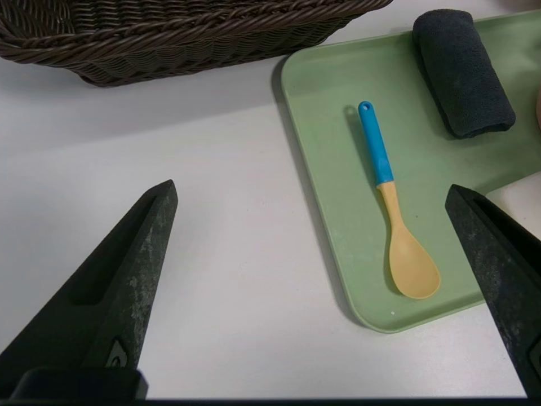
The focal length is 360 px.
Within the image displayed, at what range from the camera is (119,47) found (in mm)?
235

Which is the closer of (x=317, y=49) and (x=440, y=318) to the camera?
(x=440, y=318)

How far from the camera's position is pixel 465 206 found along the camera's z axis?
0.111 meters

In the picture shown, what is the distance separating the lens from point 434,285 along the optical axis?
30.2 centimetres

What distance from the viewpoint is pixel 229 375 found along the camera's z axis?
0.281 meters

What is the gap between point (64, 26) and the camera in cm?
32.2

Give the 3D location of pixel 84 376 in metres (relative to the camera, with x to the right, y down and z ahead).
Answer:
(-0.030, 0.028, 0.060)

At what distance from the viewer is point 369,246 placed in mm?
314

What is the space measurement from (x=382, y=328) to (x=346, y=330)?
0.100ft

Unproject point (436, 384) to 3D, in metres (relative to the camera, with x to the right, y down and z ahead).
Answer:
(0.137, 0.149, 0.291)

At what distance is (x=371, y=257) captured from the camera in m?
0.312

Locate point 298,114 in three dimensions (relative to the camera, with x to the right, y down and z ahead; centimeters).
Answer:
(2.7, -8.3, 34.0)

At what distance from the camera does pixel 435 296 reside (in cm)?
30.8

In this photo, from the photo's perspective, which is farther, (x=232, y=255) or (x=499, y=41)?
(x=499, y=41)

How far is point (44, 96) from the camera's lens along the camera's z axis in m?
0.327

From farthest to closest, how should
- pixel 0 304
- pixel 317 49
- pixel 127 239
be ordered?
pixel 317 49, pixel 0 304, pixel 127 239

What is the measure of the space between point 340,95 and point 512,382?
0.966ft

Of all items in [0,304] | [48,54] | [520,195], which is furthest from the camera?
[520,195]

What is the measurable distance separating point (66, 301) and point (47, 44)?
0.724 ft

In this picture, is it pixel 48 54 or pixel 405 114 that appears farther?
pixel 405 114

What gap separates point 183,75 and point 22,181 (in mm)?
165

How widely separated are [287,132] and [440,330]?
219 mm

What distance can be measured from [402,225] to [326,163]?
3.43 inches
